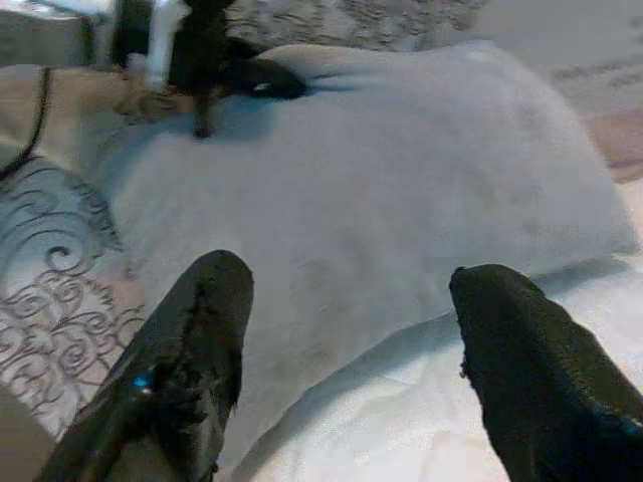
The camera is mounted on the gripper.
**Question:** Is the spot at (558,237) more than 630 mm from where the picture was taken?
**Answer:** no

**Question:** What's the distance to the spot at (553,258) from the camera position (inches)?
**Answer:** about 12.5 in

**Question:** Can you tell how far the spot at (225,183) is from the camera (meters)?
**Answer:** about 0.290 m

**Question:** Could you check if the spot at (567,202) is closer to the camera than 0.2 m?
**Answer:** no

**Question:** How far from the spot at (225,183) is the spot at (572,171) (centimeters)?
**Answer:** about 27.5 cm

